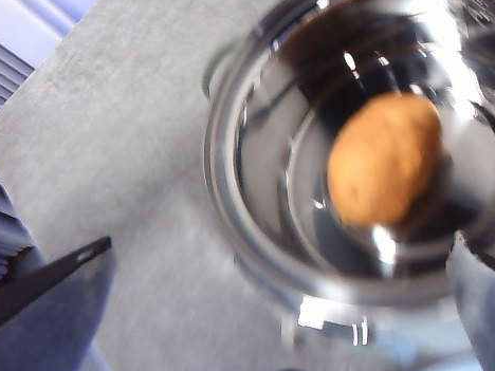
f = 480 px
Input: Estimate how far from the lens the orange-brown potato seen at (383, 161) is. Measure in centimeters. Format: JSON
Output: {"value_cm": 29}
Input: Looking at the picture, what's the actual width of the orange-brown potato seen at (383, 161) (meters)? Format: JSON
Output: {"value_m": 0.07}
